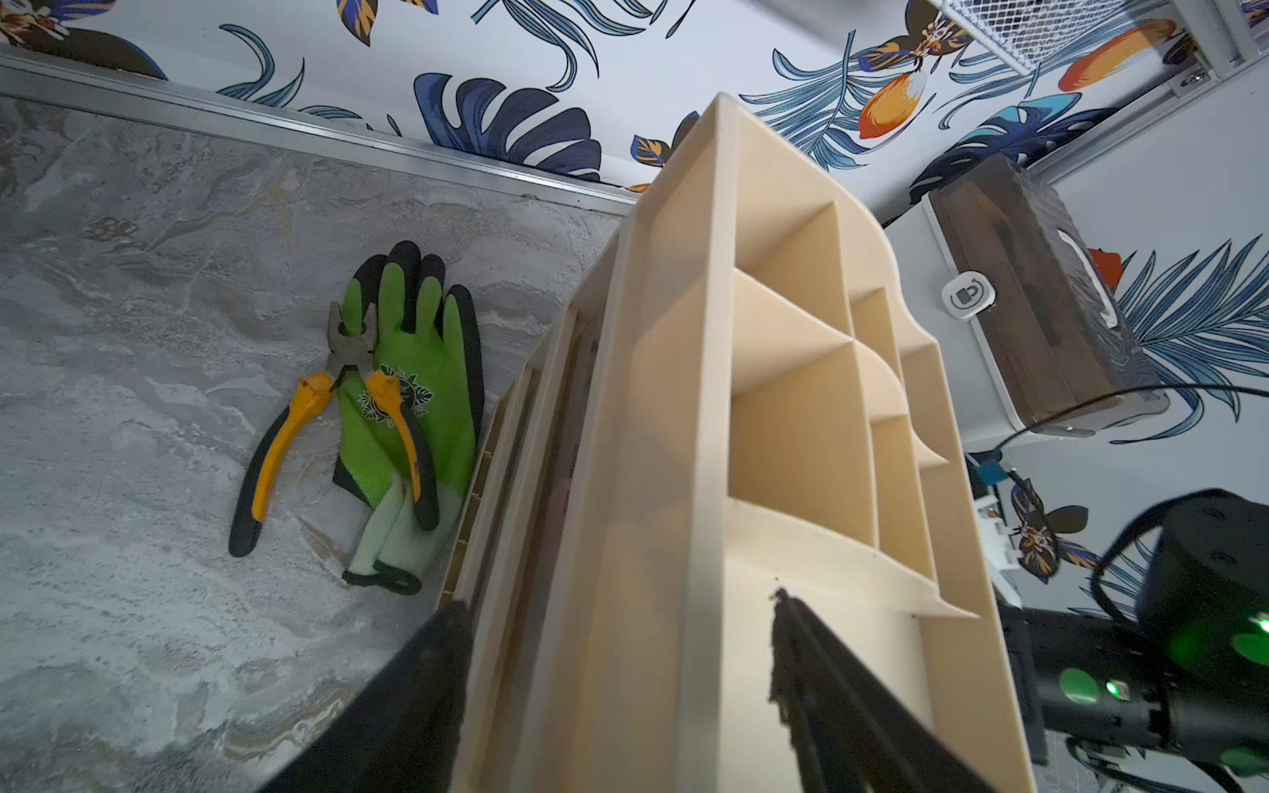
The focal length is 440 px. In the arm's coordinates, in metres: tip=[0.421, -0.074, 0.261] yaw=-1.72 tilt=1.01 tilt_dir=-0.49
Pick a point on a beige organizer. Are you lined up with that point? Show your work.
Beige organizer: at (724, 450)
Where the gripper would land, going straight down: (625, 625)
Gap right in the image: about 0.009 m
Gap up in the image: about 0.030 m
Image right, in the arm's axes = (cos(yaw), sin(yaw)) = (cos(-1.72), sin(-1.72)) = (-0.149, -0.989)
Image up, in the arm's axes = (-sin(yaw), cos(yaw)) = (0.989, -0.149)
Move = gap right * image right + gap up * image up = 0.009 * (-0.149, -0.989) + 0.030 * (0.989, -0.149) = (0.028, -0.013) m
New position = tip + move = (0.421, -0.074) + (0.028, -0.013) = (0.449, -0.087) m
Length of the move = sqrt(0.028^2 + (-0.013)^2) = 0.031 m
Lined up (within 0.02 m)? 0.031 >= 0.02, so no
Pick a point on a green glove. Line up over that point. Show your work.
Green glove: at (429, 339)
Where the gripper would land, going straight down: (625, 625)
Gap right in the image: about -0.044 m
Gap up in the image: about 0.174 m
Image right, in the arm's axes = (cos(yaw), sin(yaw)) = (cos(-1.72), sin(-1.72)) = (-0.149, -0.989)
Image up, in the arm's axes = (-sin(yaw), cos(yaw)) = (0.989, -0.149)
Move = gap right * image right + gap up * image up = -0.044 * (-0.149, -0.989) + 0.174 * (0.989, -0.149) = (0.179, 0.018) m
New position = tip + move = (0.421, -0.074) + (0.179, 0.018) = (0.600, -0.056) m
Length of the move = sqrt(0.179^2 + 0.018^2) = 0.180 m
Already lined up (within 0.02 m)? 0.180 >= 0.02, so no
